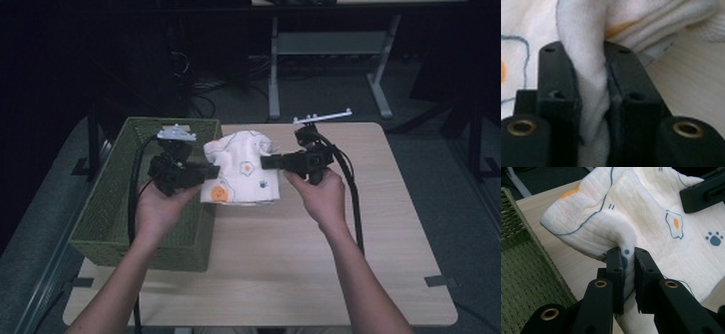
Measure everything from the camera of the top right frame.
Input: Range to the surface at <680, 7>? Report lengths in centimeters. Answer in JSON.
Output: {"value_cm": 10.0}
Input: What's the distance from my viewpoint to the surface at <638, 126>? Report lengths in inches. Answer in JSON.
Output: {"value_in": 3.1}
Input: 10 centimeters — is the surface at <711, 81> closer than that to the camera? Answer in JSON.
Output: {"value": false}
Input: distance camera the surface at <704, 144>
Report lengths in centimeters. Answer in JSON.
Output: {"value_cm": 6.8}
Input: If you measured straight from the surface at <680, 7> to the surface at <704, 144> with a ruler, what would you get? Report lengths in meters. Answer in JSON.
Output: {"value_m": 0.045}
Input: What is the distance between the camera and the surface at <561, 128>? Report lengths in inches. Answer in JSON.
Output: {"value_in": 3.0}
